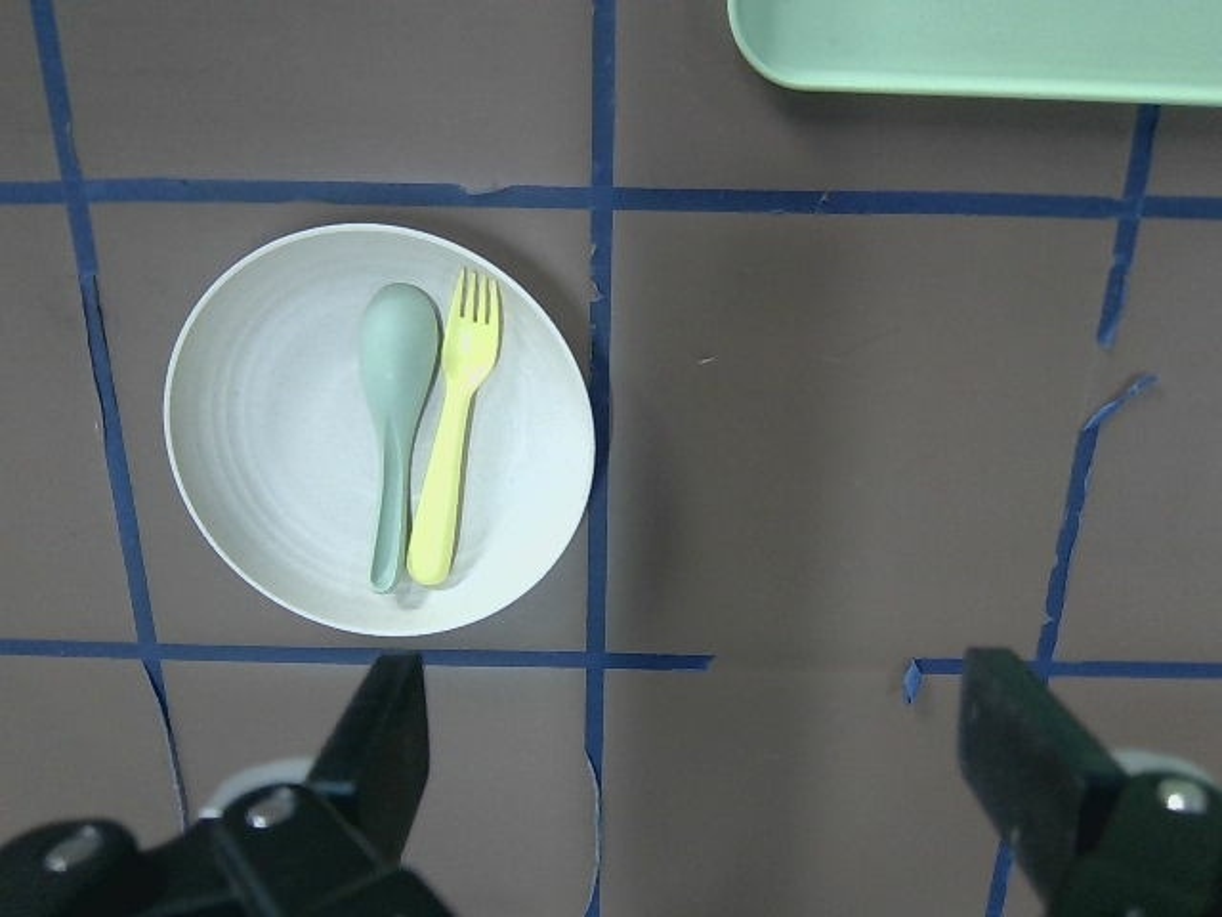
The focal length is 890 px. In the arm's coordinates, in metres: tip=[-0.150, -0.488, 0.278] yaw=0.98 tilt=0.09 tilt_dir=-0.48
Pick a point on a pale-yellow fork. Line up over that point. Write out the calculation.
Pale-yellow fork: pixel (449, 447)
Where the gripper would land: (656, 364)
Gap right in the image: about -0.099 m
Gap up in the image: about -0.035 m
Image right, in the arm's axes = (cos(yaw), sin(yaw)) = (cos(0.98), sin(0.98)) = (0.557, 0.830)
Image up, in the arm's axes = (-sin(yaw), cos(yaw)) = (-0.830, 0.557)
Move = gap right * image right + gap up * image up = -0.099 * (0.557, 0.830) + (-0.035) * (-0.830, 0.557) = (-0.026, -0.102) m
Goal = tip + move = (-0.150, -0.488) + (-0.026, -0.102) = (-0.176, -0.590) m
Distance to move = sqrt((-0.026)^2 + (-0.102)^2) = 0.105 m
Already lined up (within 0.02 m)? 0.105 >= 0.02, so no
